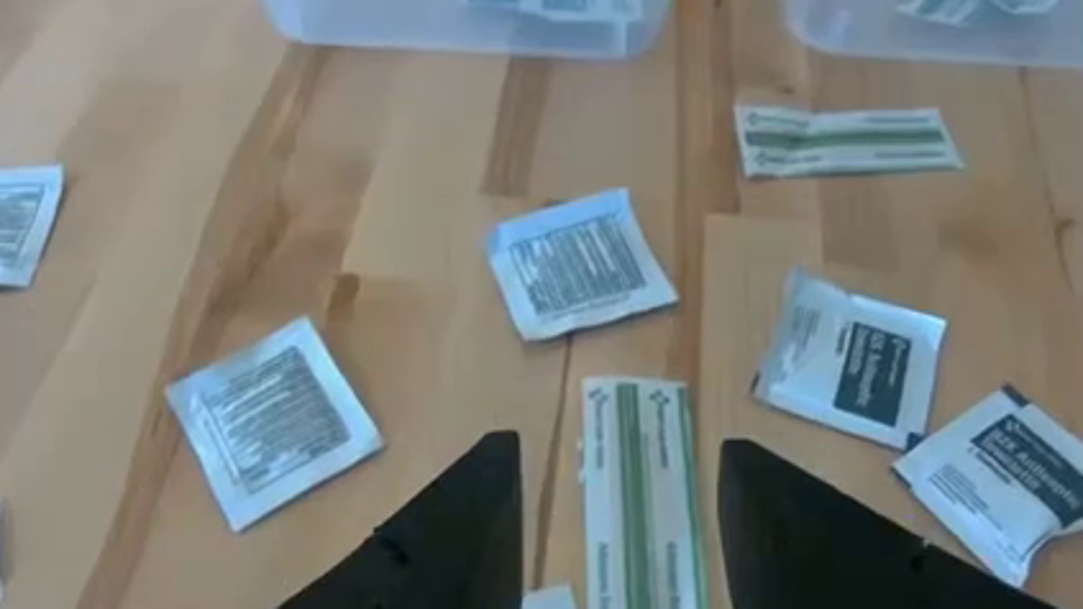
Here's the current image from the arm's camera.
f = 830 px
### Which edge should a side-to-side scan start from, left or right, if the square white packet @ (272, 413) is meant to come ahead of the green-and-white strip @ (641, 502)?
left

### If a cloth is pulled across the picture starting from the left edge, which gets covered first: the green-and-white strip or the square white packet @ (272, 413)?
the square white packet

